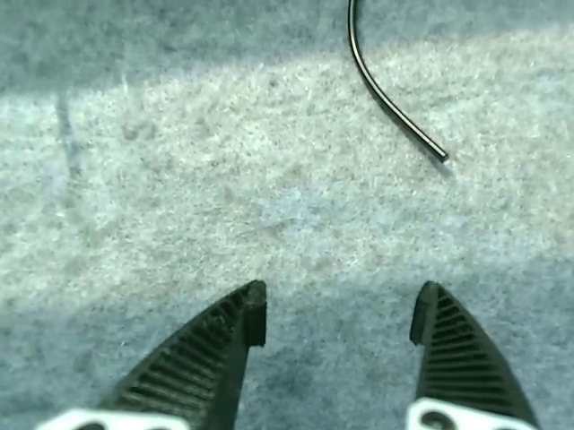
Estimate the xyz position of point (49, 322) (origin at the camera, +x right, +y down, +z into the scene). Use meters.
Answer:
(-0.085, 0.037, 0.139)

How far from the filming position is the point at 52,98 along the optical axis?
0.16 meters

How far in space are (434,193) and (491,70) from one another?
0.05 metres

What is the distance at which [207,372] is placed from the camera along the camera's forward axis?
8.8 cm

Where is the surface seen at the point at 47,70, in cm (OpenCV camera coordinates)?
(-9.8, -5.7, 15.8)

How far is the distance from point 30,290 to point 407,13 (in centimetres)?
17.3

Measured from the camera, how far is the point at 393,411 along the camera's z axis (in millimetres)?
131

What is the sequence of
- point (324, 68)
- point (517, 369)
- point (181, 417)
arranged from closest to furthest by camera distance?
point (181, 417) < point (517, 369) < point (324, 68)

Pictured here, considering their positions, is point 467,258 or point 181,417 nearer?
point 181,417

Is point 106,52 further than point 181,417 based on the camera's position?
Yes

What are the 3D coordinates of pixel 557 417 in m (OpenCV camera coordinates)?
(0.083, 0.065, 0.129)

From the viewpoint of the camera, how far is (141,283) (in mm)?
141

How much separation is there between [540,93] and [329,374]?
0.13 metres

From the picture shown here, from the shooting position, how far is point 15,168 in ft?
0.49

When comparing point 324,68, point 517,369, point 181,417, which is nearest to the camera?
point 181,417

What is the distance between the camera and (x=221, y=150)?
14.9 centimetres

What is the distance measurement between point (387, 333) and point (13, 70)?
0.17 meters

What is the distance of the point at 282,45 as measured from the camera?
0.517 feet

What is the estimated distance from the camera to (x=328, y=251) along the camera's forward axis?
14.1 centimetres

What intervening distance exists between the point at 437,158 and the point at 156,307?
11.2 centimetres

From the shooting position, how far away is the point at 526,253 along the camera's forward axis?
5.47 inches

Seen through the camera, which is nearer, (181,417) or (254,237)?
(181,417)

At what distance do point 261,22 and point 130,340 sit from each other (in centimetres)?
12.8
